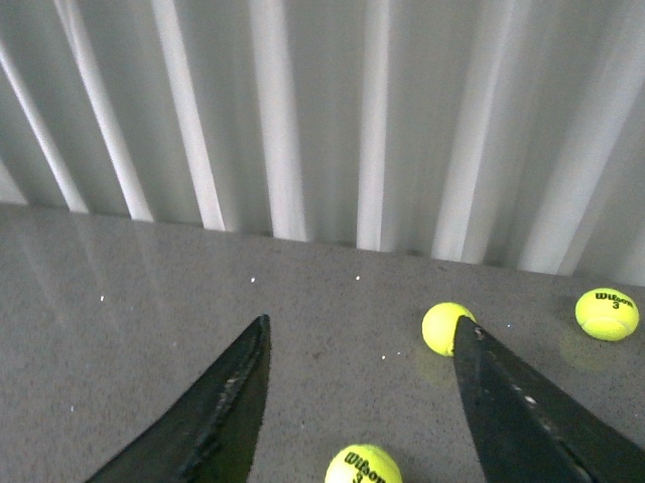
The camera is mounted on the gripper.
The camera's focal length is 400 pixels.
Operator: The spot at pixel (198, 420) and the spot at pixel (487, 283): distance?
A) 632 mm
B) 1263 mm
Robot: A
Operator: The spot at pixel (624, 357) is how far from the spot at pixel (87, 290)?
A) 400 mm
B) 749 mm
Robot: B
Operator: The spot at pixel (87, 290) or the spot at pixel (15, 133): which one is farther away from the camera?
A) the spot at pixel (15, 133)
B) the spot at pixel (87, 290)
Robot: A
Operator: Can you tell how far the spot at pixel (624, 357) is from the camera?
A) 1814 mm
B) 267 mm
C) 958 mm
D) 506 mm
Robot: D
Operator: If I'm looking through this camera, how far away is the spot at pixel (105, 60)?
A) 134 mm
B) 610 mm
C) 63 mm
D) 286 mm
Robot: B
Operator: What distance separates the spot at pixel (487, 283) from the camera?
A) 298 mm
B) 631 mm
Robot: B
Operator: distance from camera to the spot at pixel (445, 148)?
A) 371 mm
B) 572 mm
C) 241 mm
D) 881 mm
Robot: B
